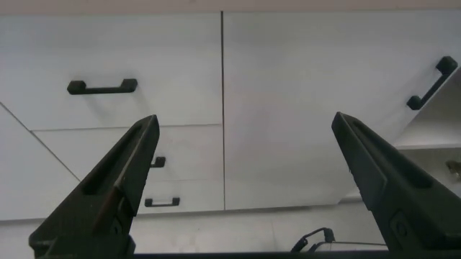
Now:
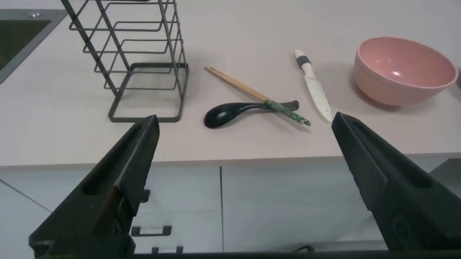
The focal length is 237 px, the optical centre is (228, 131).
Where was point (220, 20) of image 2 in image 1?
out of view
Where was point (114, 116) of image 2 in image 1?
out of view
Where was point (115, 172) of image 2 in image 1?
on the gripper
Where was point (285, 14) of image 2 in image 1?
out of view
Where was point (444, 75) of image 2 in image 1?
out of view
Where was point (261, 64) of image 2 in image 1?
out of view
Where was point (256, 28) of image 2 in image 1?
out of view
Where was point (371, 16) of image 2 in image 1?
out of view
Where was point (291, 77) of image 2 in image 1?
out of view
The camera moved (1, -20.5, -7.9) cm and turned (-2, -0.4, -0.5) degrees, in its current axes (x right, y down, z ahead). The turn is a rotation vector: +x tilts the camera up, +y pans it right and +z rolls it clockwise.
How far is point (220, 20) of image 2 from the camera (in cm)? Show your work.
Same point in image 1: out of view, so can't triangulate
Depth by eye ~ 63.0 cm
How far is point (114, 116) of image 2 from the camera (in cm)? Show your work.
Same point in image 1: out of view, so can't triangulate
Depth by eye ~ 38.1 cm
